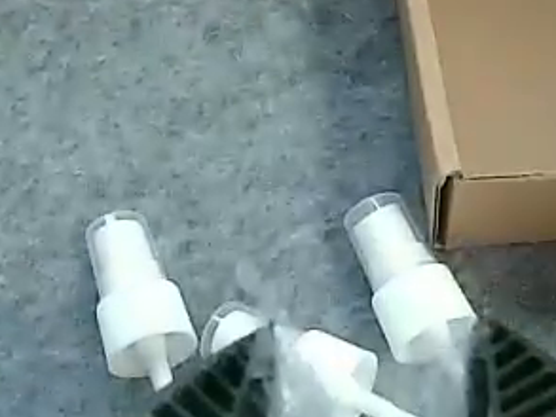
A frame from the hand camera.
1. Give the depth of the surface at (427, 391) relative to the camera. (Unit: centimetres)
21.3
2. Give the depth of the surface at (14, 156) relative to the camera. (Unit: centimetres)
25.9
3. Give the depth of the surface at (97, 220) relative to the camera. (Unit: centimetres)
23.3
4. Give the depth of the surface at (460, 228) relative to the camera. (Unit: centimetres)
21.7
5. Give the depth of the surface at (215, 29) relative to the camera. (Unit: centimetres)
27.2
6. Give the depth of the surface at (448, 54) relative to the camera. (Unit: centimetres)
25.5
